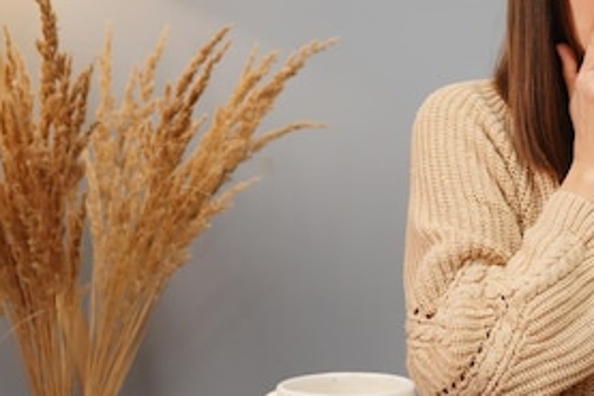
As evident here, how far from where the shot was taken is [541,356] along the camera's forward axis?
140cm

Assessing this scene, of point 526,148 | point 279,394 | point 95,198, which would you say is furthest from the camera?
point 95,198

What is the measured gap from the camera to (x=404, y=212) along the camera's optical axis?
8.20 ft

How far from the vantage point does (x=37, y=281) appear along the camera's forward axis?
2.14 metres

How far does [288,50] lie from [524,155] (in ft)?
2.81

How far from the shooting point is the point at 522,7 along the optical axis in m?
1.74

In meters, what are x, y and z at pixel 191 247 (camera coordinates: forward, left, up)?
(2.52, 0.17, -0.08)

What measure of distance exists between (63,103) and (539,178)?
0.70 metres

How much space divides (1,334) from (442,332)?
1289 mm

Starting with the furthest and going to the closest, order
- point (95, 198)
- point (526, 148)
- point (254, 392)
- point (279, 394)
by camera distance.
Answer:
point (254, 392) > point (95, 198) > point (526, 148) > point (279, 394)

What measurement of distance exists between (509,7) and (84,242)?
3.37 feet

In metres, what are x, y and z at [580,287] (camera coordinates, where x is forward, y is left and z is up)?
(1.43, -0.27, -0.09)

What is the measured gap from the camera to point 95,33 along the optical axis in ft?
8.23

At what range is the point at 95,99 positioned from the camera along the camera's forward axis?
2523 millimetres

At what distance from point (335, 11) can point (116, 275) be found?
0.60 metres

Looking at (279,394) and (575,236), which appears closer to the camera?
(279,394)

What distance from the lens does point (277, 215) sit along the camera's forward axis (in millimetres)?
2505

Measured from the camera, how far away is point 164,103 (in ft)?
7.04

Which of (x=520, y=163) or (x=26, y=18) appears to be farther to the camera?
(x=26, y=18)

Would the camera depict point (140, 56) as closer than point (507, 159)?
No

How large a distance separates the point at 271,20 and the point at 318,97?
148mm

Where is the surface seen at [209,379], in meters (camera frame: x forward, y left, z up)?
(2.52, 0.14, -0.30)

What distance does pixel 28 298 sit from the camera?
2160 millimetres
